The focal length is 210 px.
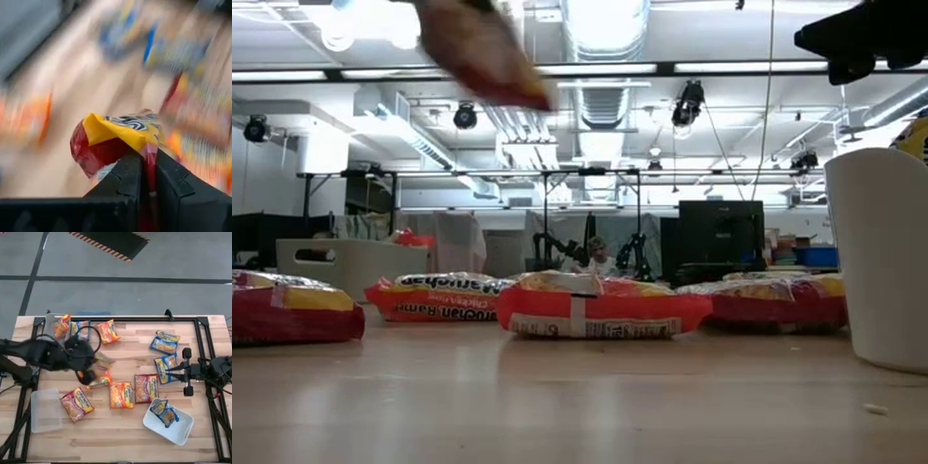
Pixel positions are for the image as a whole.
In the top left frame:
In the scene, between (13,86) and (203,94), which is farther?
(13,86)

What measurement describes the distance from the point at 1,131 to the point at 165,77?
1.162ft

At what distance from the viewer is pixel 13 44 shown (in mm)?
513

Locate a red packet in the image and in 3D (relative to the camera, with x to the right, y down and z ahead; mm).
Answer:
[117, 139], at (1, 12, 109)

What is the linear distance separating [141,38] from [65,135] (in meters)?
0.292

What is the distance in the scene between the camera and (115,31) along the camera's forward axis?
1.633 ft

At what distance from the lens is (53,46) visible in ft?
1.705

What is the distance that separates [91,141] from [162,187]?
0.053 metres

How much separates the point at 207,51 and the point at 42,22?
1.406 ft

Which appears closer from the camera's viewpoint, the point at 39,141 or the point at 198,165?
the point at 198,165

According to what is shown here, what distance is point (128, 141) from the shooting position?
0.320 ft

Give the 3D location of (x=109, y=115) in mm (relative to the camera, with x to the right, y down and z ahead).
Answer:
(-14, -2, 435)

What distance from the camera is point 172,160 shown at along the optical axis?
84 millimetres

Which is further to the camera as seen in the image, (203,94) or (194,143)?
(203,94)

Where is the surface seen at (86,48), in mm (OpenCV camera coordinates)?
(-73, -164, 514)

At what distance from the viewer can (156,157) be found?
8.8cm

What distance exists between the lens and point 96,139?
112 millimetres

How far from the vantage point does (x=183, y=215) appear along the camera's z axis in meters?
0.055
